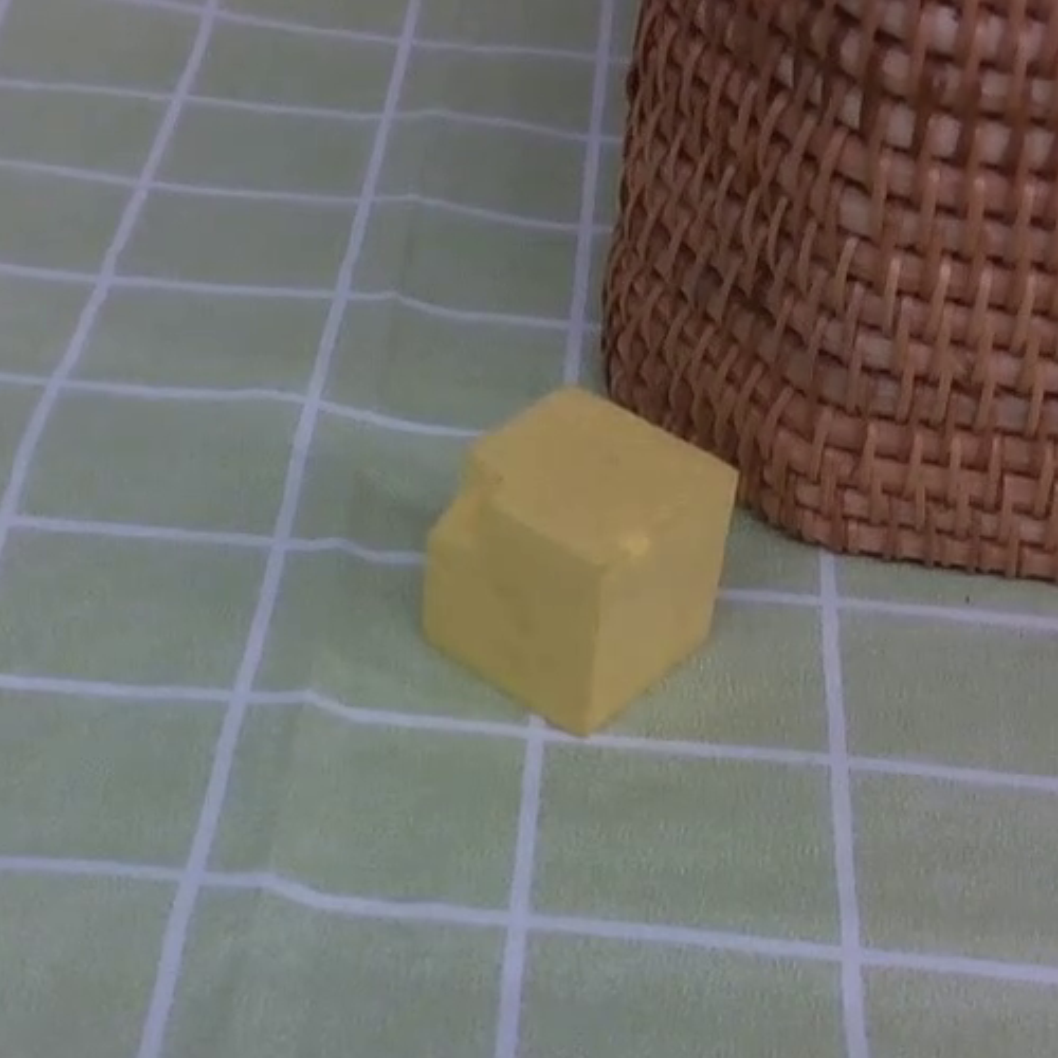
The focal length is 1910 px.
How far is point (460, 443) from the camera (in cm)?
35.8
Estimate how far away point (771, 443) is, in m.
0.328
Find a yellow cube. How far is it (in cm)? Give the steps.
Pixel: (580, 532)
Endpoints: (510, 692), (650, 426)
Size in pixels = √((650 − 510)² + (692 − 426)²) = 301 px
Actual size ≈ 4.7 cm
Distance = focal length × actual size ÷ size in pixels = 1910 × 4.7 ÷ 301 = 29.8 cm
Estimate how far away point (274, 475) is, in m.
0.347
